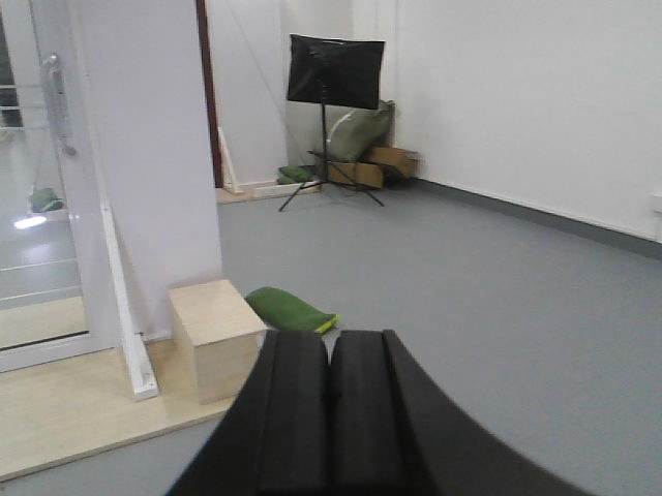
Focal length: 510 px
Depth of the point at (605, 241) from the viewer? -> 303 centimetres
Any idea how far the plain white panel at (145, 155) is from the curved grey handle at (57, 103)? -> 31 centimetres
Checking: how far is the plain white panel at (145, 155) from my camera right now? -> 184 centimetres
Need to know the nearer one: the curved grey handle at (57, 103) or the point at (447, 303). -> The curved grey handle at (57, 103)
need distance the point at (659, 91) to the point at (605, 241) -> 87 centimetres
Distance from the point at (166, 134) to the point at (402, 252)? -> 158 centimetres
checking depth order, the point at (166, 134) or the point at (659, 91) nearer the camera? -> The point at (166, 134)
